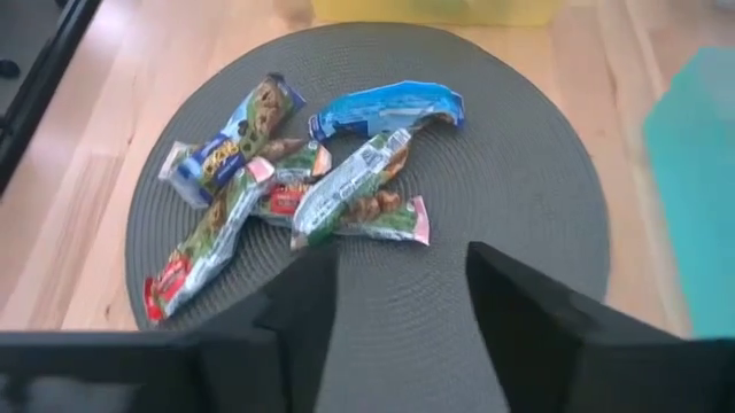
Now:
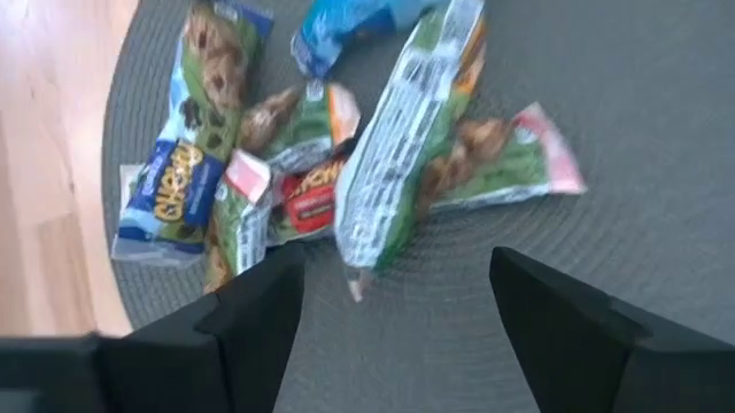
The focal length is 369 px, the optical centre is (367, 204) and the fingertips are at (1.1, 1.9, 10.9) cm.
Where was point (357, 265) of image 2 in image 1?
[300, 230]
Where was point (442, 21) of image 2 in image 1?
[388, 138]
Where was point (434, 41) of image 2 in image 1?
[382, 146]
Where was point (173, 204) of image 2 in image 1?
[212, 167]
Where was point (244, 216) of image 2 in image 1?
[249, 187]
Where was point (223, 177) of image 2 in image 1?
[243, 166]
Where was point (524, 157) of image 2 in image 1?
[405, 217]
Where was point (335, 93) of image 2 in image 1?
[323, 151]
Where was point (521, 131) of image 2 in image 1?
[410, 205]
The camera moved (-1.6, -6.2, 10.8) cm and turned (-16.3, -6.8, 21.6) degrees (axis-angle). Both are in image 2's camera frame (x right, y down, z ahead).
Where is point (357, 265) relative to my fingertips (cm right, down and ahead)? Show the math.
In image 1: (300, 230)
Lens distortion: small
With the camera's turn undone = (300, 230) rotated by (16.3, 6.8, -21.6) degrees = (338, 141)
Disparity in y = 141 − 265 = -124 px
Pixels from centre = 141 − 204 = -63 px
Depth = (focal length × move down − pixels from centre × move ahead) / disparity = (369 × (-6.2) − (-63) × 10.8) / (-124) = (-2287.8 − (-680.4)) / (-124) = -1607.4 / (-124) = 13.0 cm
Right of the camera = (x − centre x) × depth / focal length = (357 − 367) × 13.0 / 369 = -0.4 cm
Down from the camera = (y − centre y) × depth / focal length = (265 − 204) × 13.0 / 369 = 2.1 cm
Offset = (right, down, depth) − fingertips = (-0.4, 2.1, 13.0) − (1.1, 1.9, 10.9) = (-1.5, 0.2, 2.1) cm
Between the fingers? no
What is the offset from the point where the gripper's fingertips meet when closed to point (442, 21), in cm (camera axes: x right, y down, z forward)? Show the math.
In image 1: (388, 138)
Lens distortion: small
With the camera's turn undone = (388, 138) rotated by (16.3, 6.8, -21.6) degrees = (386, 9)
Disparity in x = 386 − 442 = -56 px
Pixels from centre = 386 − 367 = 19 px
Depth = (focal length × move right − pixels from centre × move ahead) / disparity = (369 × (-1.6) − 19 × 10.8) / (-56) = (-590.4 − 205.2) / (-56) = -795.6 / (-56) = 14.2 cm
Right of the camera = (x − centre x) × depth / focal length = (442 − 367) × 14.2 / 369 = 2.9 cm
Down from the camera = (y − centre y) × depth / focal length = (21 − 204) × 14.2 / 369 = -7.0 cm
Offset = (right, down, depth) − fingertips = (2.9, -7.0, 14.2) − (1.1, 1.9, 10.9) = (1.8, -8.9, 3.3) cm
Between the fingers? no
